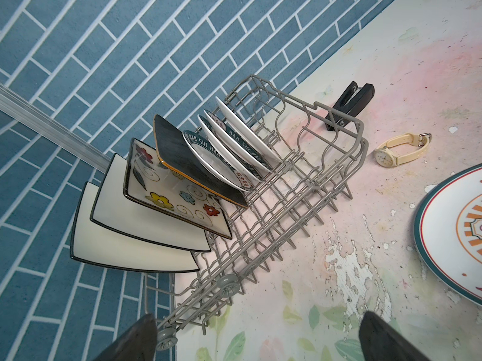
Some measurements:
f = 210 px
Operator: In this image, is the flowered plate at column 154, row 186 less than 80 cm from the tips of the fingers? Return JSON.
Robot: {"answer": true}
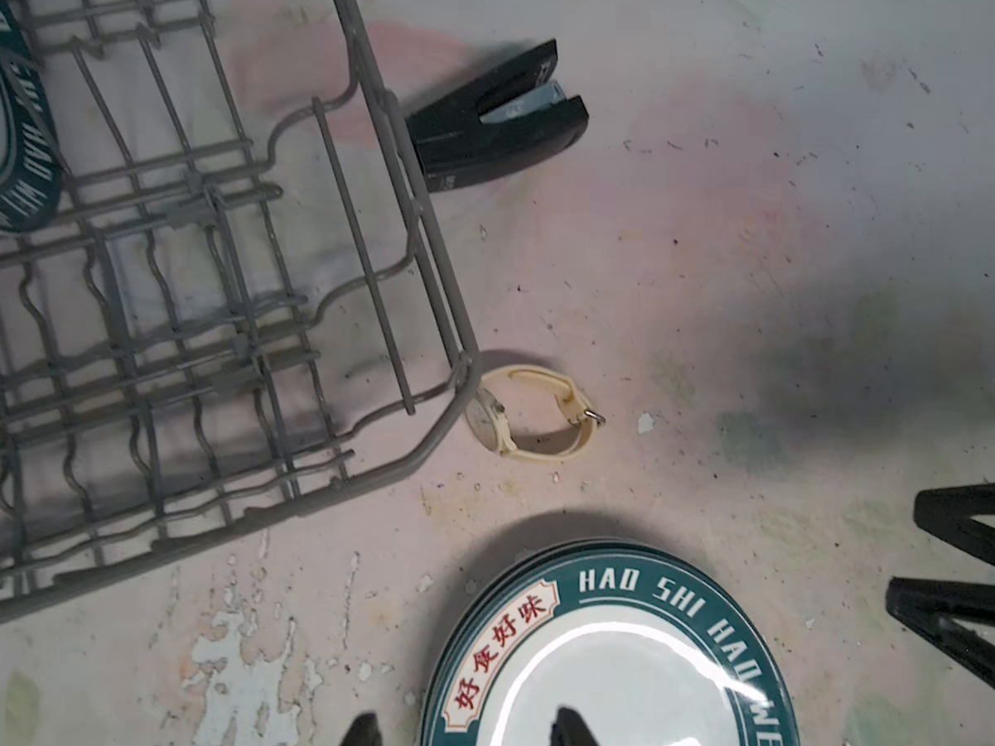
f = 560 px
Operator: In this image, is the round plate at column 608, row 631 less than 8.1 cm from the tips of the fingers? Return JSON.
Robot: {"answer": false}
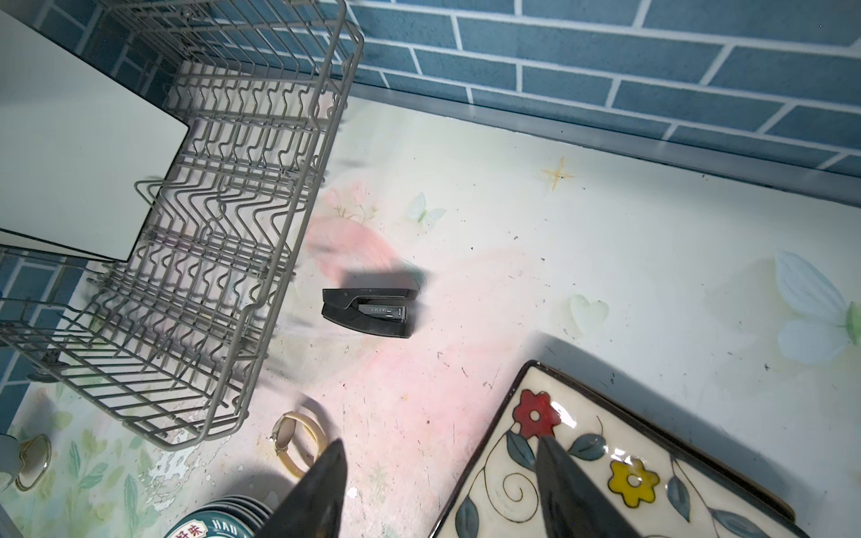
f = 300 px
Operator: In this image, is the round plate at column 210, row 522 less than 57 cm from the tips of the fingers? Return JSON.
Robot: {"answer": true}
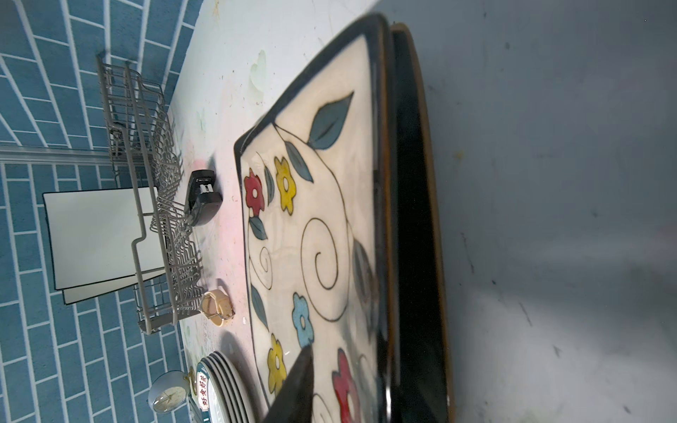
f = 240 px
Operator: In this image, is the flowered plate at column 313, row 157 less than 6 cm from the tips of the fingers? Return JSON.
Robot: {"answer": false}
